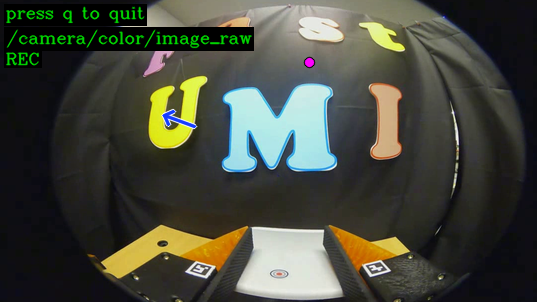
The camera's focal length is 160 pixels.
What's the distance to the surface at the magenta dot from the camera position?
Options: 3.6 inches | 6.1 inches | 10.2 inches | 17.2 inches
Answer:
17.2 inches
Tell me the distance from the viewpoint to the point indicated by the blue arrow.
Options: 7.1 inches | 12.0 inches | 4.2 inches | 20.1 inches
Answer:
20.1 inches
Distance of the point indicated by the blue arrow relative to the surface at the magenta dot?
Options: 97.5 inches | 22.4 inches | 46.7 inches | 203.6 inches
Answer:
22.4 inches
